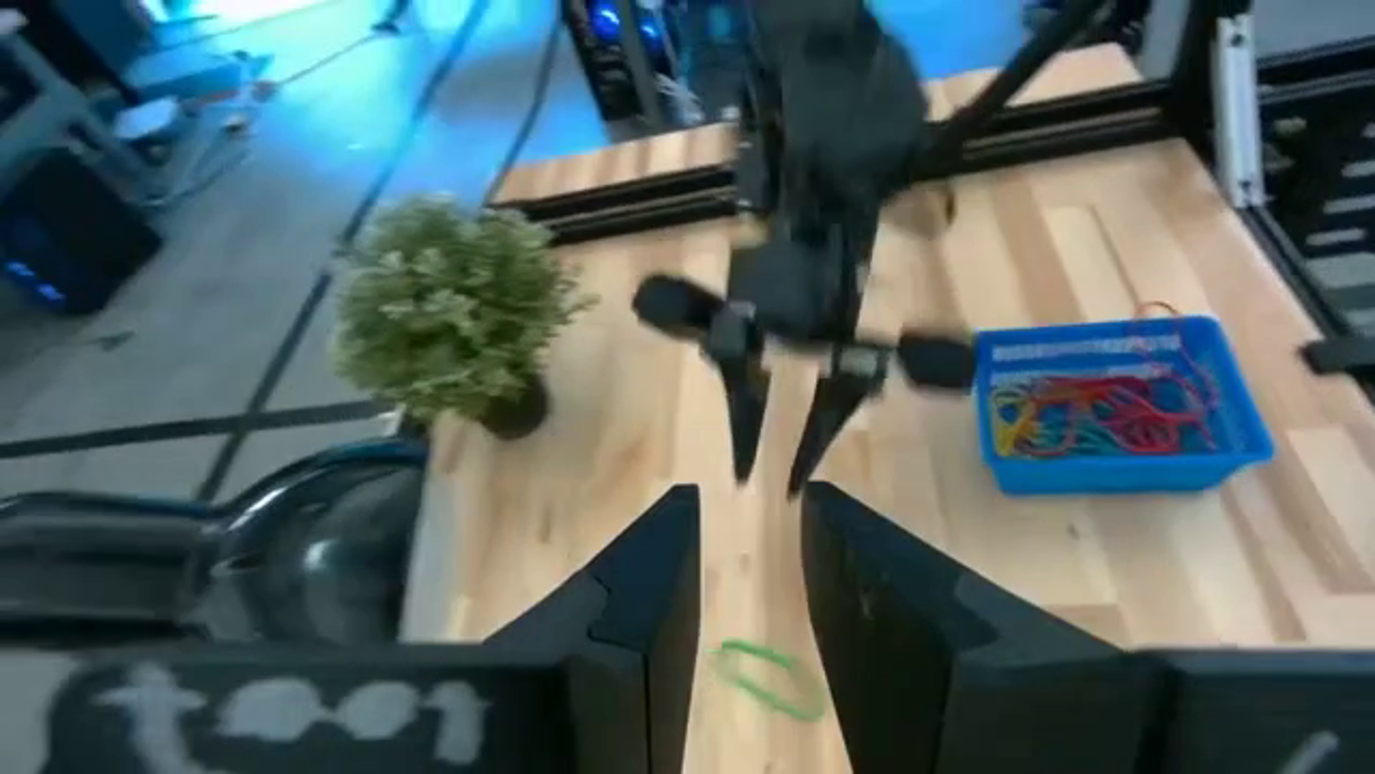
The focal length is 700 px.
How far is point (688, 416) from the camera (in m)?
0.591
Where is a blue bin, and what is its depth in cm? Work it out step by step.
Position in the image: (1133, 345)
Endpoints: (1117, 323), (1129, 490)
Apparent size = sqrt((1129 - 1117)^2 + (490 - 323)^2) = 167 px
Physical size ≈ 11.6 cm
Depth = focal length * physical size / apparent size = 700 * 11.6 / 167 = 48.6 cm
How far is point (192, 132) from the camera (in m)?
4.083
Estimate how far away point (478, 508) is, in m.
0.586
